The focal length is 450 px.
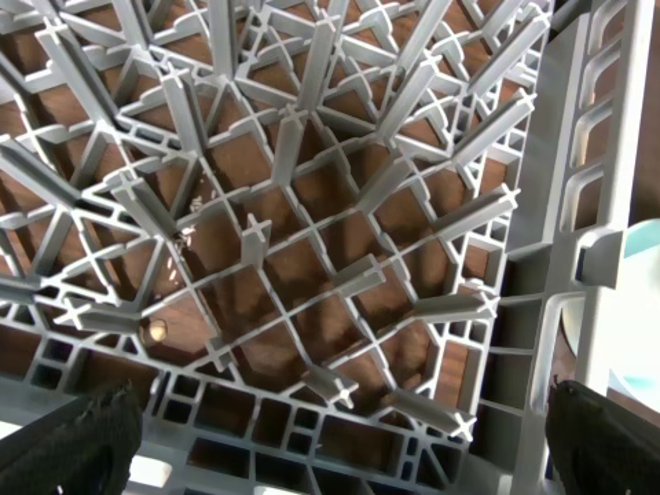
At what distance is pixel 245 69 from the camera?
0.29 meters

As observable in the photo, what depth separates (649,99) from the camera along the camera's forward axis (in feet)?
1.15

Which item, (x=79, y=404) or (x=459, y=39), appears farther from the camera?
(x=459, y=39)

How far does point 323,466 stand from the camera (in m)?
0.24

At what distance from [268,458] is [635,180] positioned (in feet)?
1.07

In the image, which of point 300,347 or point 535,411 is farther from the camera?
point 300,347

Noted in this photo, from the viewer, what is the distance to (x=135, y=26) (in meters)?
0.26

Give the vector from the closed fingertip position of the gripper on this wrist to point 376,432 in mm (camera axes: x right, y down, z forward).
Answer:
(26, 76, 170)

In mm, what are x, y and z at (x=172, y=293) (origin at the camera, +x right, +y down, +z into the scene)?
(-91, 27, 259)

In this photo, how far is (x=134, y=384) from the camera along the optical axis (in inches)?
9.66

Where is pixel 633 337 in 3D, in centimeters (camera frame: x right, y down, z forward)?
(19.0, 5.6, 27.3)

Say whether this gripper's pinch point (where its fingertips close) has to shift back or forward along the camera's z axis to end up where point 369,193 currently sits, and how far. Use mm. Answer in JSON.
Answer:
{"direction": "forward", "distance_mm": 153}

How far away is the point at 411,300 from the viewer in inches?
10.96

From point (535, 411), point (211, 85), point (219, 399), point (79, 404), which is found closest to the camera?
point (79, 404)

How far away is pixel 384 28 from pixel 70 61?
7.85 inches

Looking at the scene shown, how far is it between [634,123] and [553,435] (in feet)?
0.66

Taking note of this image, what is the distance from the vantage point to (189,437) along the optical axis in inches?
8.84

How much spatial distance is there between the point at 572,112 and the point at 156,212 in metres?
0.25

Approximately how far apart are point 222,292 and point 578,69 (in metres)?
0.26

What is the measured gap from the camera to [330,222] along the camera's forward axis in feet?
0.91

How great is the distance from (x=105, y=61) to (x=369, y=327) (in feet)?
0.75

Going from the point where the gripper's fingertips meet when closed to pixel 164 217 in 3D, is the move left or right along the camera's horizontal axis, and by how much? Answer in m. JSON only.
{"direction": "left", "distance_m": 0.085}

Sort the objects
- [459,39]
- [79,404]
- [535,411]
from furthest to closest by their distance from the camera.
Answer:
[459,39] > [535,411] > [79,404]

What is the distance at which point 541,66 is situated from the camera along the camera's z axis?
12.64 inches

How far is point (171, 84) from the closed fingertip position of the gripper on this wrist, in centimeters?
16.3

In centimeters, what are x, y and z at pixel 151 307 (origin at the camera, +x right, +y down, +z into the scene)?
(-9.8, 3.3, 24.7)

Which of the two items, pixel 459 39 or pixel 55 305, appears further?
pixel 459 39
